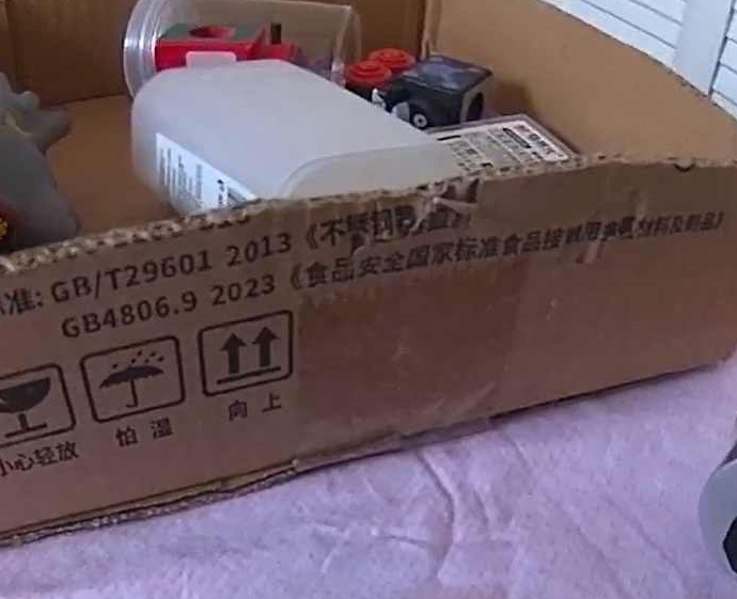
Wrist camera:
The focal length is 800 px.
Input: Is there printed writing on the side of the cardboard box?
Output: Yes, there is.
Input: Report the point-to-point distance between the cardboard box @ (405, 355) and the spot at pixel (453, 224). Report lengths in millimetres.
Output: approximately 35 mm
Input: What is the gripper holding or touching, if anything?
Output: Nothing that can be seen
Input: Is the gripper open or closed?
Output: It isn't clear from this photo whether the gripper is open or closed.
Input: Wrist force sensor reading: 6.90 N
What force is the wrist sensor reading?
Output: The wrist force sensor reads 6.90 N.
